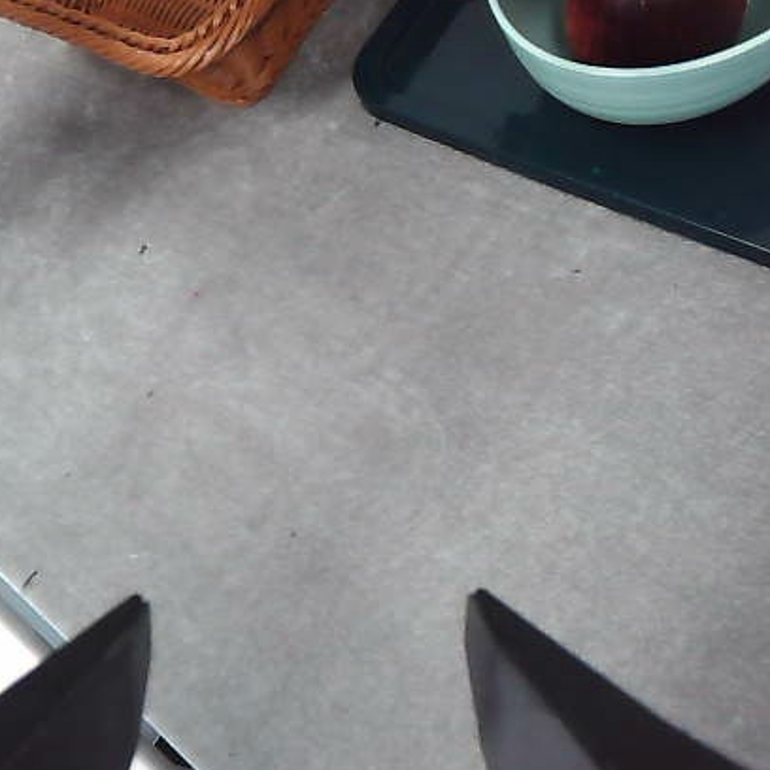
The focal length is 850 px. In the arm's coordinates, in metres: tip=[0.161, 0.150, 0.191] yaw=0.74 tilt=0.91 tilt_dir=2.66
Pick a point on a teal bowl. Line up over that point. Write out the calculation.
Teal bowl: at (769, 46)
Spot straight below the gripper: (525, 743)
Gap right in the picture: about 0.107 m
Gap up in the picture: about 0.194 m
Picture right, in the arm's axes = (cos(yaw), sin(yaw)) = (cos(0.74), sin(0.74)) = (0.738, 0.674)
Picture up, in the arm's axes = (-sin(yaw), cos(yaw)) = (-0.674, 0.738)
Move = gap right * picture right + gap up * picture up = 0.107 * (0.738, 0.674) + 0.194 * (-0.674, 0.738) = (-0.052, 0.215) m
Target = tip + move = (0.161, 0.150) + (-0.052, 0.215) = (0.109, 0.365) m
Distance to move = sqrt((-0.052)^2 + 0.215^2) = 0.221 m
Lined up already (within 0.02 m)? 0.221 >= 0.02, so no
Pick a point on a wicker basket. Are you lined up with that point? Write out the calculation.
Wicker basket: at (223, 31)
Spot straight below the gripper: (525, 743)
Gap right in the picture: about -0.076 m
Gap up in the picture: about 0.263 m
Picture right, in the arm's axes = (cos(yaw), sin(yaw)) = (cos(0.74), sin(0.74)) = (0.738, 0.674)
Picture up, in the arm's axes = (-sin(yaw), cos(yaw)) = (-0.674, 0.738)
Move = gap right * picture right + gap up * picture up = -0.076 * (0.738, 0.674) + 0.263 * (-0.674, 0.738) = (-0.233, 0.143) m
Target = tip + move = (0.161, 0.150) + (-0.233, 0.143) = (-0.072, 0.293) m
Distance to move = sqrt((-0.233)^2 + 0.143^2) = 0.273 m
Lined up (within 0.02 m)? 0.273 >= 0.02, so no
